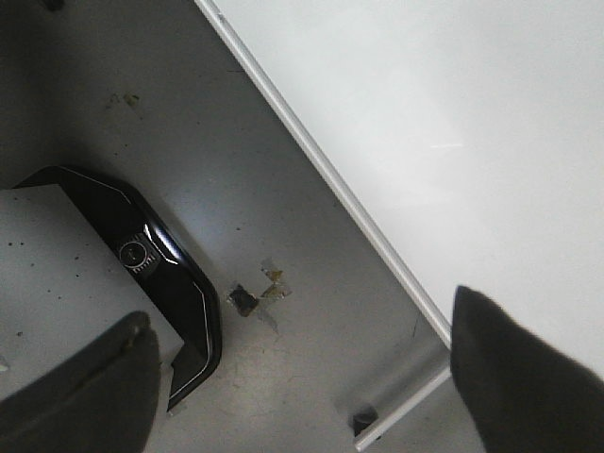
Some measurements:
Query: How far do you reckon the grey floor at (311, 377) is from the point at (505, 327)? Round it.
Result: 102 cm
Query: Depth check: which is nearer the camera, the point at (241, 142) or the point at (417, 221)?
Result: the point at (417, 221)
Query: Estimate how far from the lens the grey floor at (311, 377) is. Round it.
Result: 106 cm
Query: For this image, determine the depth of the point at (313, 416). Round it.
Result: 105 cm
